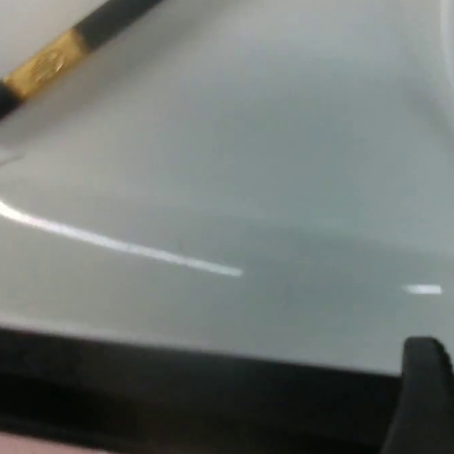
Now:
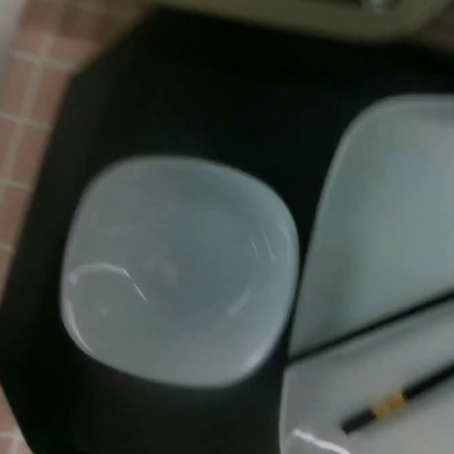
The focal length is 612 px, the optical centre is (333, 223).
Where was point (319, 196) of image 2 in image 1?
out of view
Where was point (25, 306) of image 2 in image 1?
out of view
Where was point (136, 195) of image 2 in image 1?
out of view
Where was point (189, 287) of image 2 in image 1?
out of view
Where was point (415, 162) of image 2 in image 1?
out of view
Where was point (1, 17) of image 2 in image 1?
out of view
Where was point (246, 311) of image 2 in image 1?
out of view
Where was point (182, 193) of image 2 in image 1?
out of view
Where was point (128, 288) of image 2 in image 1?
out of view
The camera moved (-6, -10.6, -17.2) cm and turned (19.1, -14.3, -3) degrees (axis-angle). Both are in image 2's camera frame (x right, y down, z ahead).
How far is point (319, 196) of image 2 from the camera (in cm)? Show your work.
Same point in image 1: out of view, so can't triangulate
Depth ≈ 34.1 cm
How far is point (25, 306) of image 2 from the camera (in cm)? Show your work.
Same point in image 1: out of view, so can't triangulate
Depth ≈ 35.3 cm
